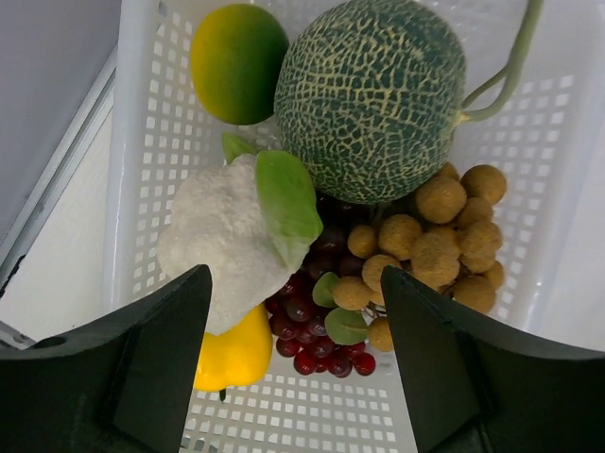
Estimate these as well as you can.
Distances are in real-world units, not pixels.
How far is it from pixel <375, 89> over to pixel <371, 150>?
I'd say 2.9 centimetres.
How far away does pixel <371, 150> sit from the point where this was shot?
Roughly 18.6 centimetres from the viewpoint.
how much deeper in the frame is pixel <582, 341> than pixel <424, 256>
14.1 centimetres behind.
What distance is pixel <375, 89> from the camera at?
Roughly 17.3 centimetres.
